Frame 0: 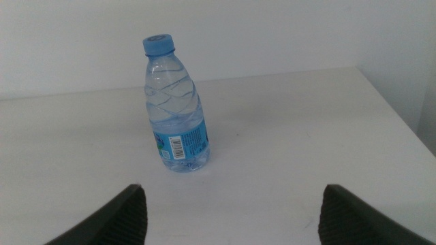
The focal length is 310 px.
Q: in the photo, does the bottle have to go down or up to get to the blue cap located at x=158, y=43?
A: Up.
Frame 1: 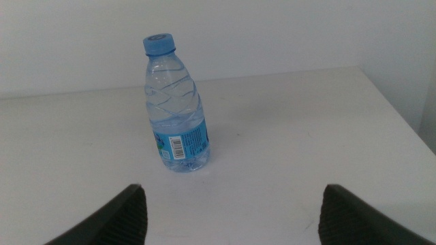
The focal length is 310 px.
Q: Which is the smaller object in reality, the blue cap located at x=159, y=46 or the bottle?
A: The blue cap.
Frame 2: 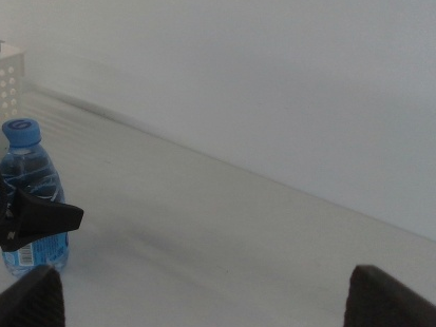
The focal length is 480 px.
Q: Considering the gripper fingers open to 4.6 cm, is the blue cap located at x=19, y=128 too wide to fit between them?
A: No.
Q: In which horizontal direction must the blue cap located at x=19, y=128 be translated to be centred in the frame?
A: Right.
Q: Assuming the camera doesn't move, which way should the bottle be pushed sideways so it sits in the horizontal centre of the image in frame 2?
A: Right.
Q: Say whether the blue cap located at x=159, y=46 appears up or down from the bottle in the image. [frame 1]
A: Up.
